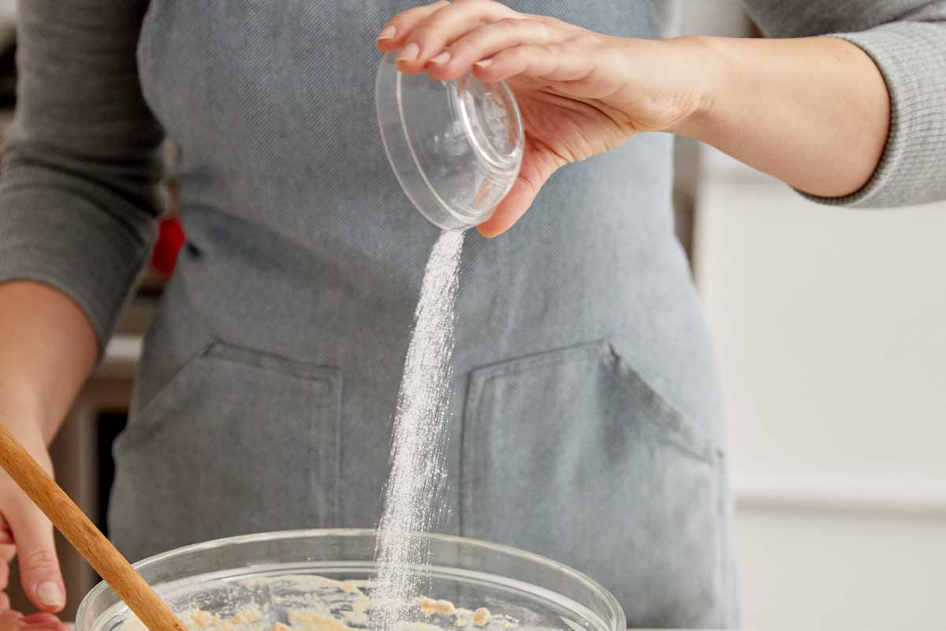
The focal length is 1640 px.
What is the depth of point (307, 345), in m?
0.964
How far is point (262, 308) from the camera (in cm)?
97.3
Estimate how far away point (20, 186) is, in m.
1.029
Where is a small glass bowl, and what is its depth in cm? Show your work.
Pixel: (450, 143)
Edge pixels: (388, 56), (493, 207)
Size in pixels = √((493 - 388)² + (207 - 56)²) = 184 px
Real size ≈ 8.3 cm
Depth = focal length × real size / size in pixels = 1640 × 8.3 / 184 = 74.0 cm
